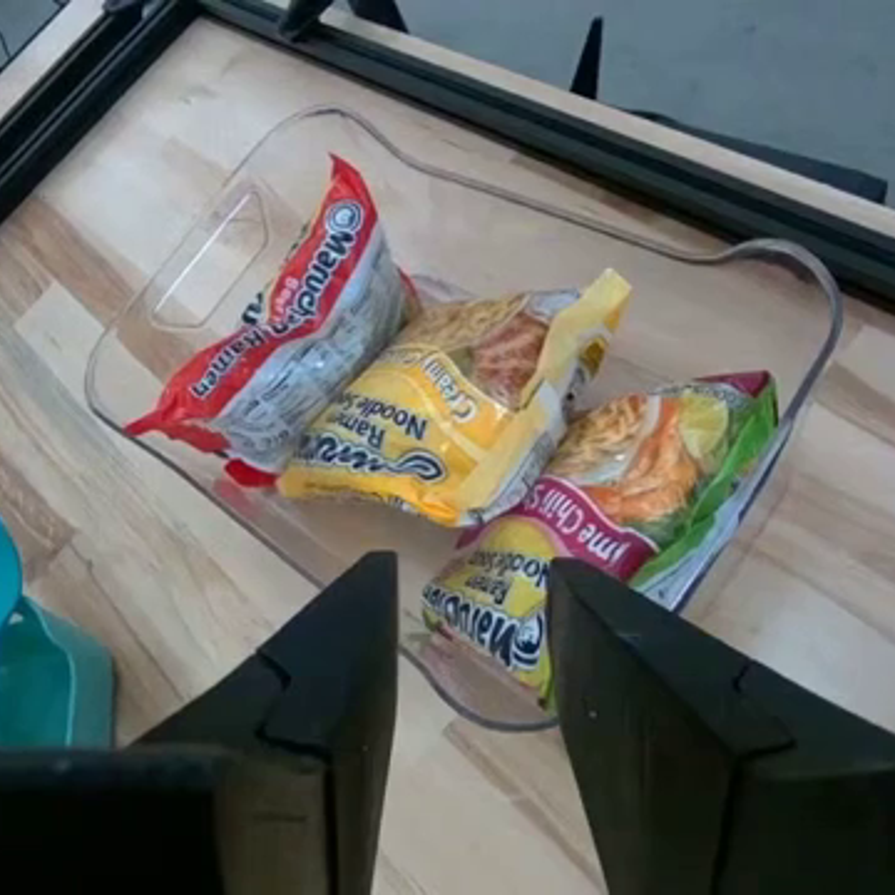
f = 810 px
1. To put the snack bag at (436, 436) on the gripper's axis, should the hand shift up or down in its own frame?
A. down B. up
A.
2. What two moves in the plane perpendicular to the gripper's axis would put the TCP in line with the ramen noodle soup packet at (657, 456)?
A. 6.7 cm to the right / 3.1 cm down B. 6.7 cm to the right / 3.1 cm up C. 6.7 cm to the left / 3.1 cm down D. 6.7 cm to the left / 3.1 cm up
A.
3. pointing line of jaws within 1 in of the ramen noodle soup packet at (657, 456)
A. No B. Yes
A.
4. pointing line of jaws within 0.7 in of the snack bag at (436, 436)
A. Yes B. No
B.
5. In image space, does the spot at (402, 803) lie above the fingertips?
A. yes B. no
B.
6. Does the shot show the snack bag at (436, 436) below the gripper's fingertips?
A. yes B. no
B.
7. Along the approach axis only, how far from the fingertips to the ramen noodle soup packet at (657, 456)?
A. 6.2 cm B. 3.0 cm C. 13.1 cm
C.
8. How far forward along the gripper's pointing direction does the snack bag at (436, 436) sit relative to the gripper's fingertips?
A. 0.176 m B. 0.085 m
A.
